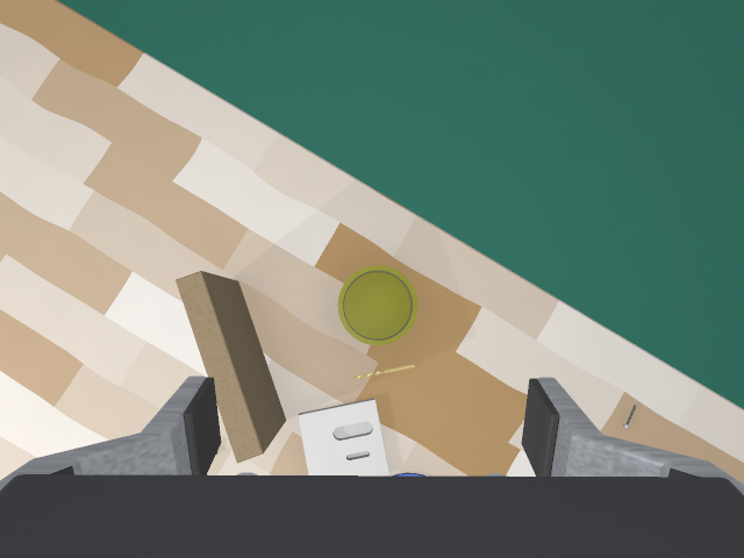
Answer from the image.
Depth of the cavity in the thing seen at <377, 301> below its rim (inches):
0.7 inches
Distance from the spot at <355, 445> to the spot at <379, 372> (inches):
2.8 inches
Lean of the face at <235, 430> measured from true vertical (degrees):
90 deg
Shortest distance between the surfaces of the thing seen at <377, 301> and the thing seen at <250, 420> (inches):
3.2 inches
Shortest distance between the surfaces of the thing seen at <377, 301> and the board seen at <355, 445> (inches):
2.0 inches
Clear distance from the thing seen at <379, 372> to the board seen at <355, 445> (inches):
0.8 inches
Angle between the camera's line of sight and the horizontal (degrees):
86 deg
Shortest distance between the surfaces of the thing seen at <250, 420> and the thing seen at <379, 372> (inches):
2.9 inches
